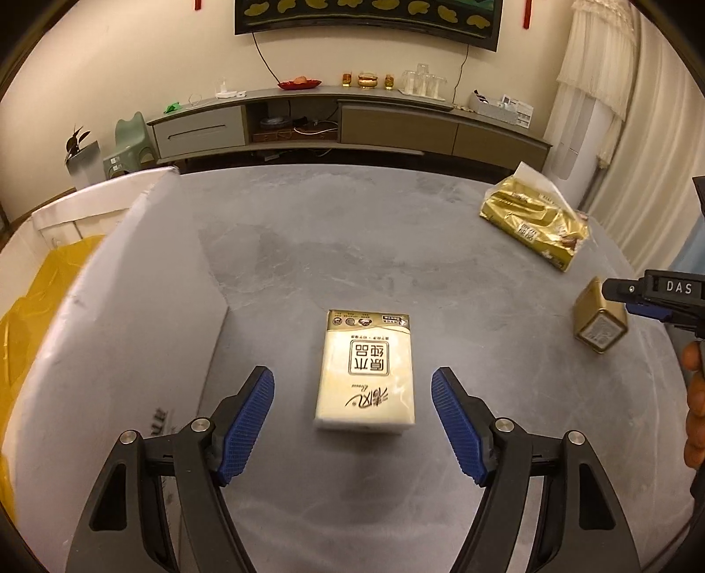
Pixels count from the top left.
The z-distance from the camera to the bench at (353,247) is 252 millimetres.
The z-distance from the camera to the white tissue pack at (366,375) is 146 millimetres.
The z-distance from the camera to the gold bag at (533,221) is 262 millimetres.
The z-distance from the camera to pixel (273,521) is 109 millimetres.
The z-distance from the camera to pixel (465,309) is 211 millimetres.
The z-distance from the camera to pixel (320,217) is 282 millimetres.
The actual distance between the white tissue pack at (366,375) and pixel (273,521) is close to 104 millimetres.
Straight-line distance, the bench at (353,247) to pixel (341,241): 14 millimetres.
